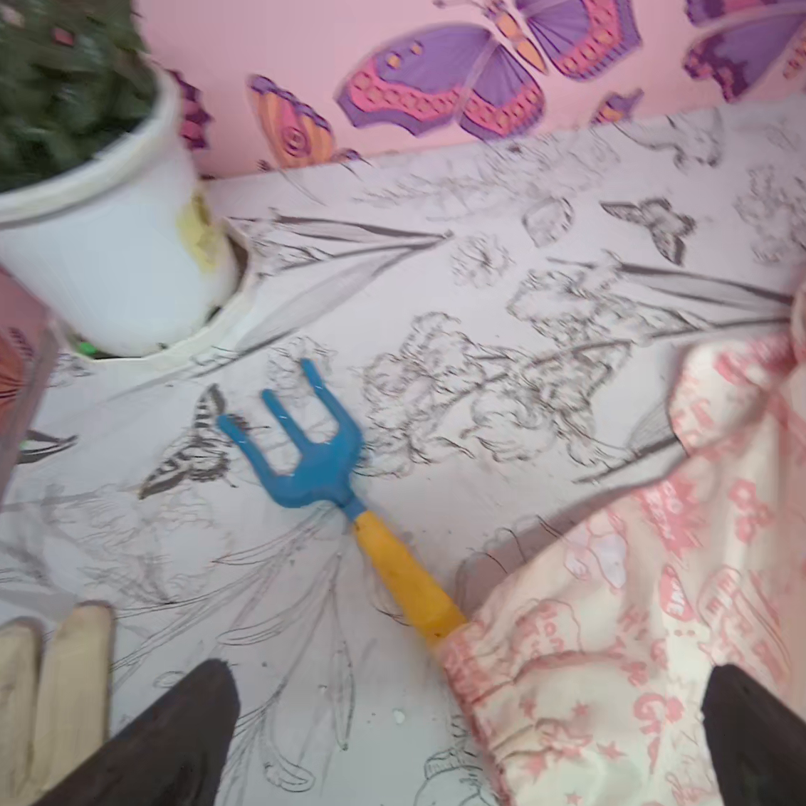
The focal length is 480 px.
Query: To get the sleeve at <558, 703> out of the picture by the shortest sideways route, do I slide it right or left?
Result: Right.
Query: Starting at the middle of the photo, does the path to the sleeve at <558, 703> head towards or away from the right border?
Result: Towards.
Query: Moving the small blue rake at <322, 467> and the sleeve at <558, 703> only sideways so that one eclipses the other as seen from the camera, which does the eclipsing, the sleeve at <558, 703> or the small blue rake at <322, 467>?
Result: The sleeve.
